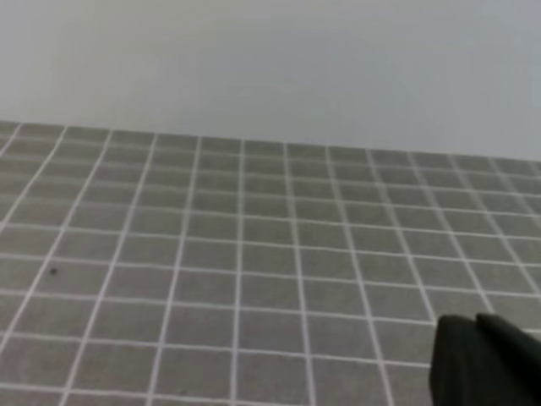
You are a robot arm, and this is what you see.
Compare the surface at (298, 369) with the surface at (384, 92): which one is closer to the camera? Return JSON.
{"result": "surface at (298, 369)"}
Depth-wise, the surface at (352, 136) or the surface at (120, 260): which comes first? Return JSON.
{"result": "surface at (120, 260)"}
How far back from the lens is the surface at (308, 167)? (in cm) Round it. Return JSON.
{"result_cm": 57}
Less than 100 centimetres between the lens and the surface at (397, 46)? Return JSON.
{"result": true}
How far does the surface at (106, 161) lie from the point of view of this shot? (in cm) Round it. Return JSON.
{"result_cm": 53}
